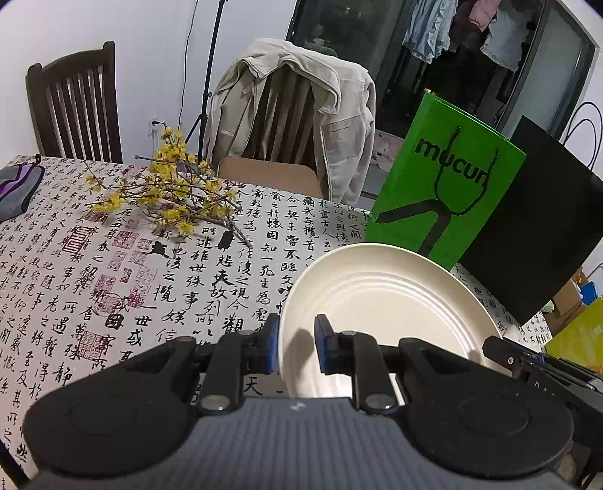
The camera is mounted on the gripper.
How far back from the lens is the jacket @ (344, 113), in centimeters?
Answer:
94.4 cm.
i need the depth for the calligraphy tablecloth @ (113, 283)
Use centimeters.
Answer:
31.3 cm.
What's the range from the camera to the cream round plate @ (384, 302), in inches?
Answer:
8.4 in.
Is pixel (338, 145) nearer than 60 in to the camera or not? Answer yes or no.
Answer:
Yes.
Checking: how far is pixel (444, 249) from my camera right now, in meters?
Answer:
0.448 m.
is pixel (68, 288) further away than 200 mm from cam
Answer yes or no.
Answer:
Yes.
